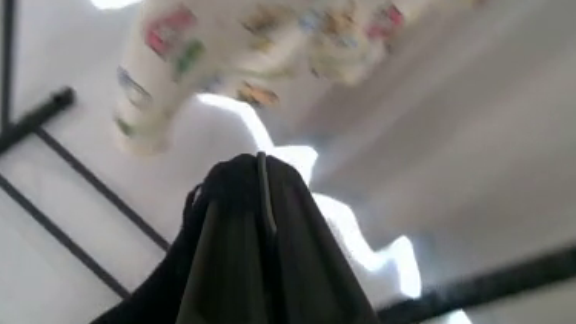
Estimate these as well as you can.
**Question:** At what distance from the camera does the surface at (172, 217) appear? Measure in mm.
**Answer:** 1102 millimetres.

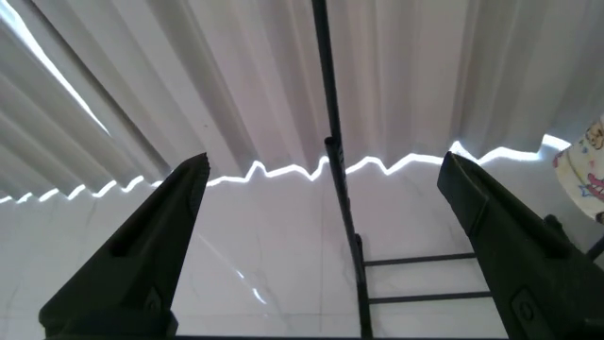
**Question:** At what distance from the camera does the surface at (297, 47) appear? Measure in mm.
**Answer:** 1025 millimetres.

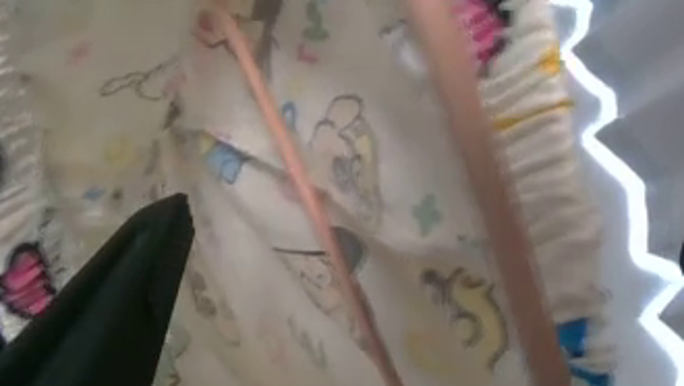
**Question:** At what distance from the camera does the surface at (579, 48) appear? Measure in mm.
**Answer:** 1371 millimetres.

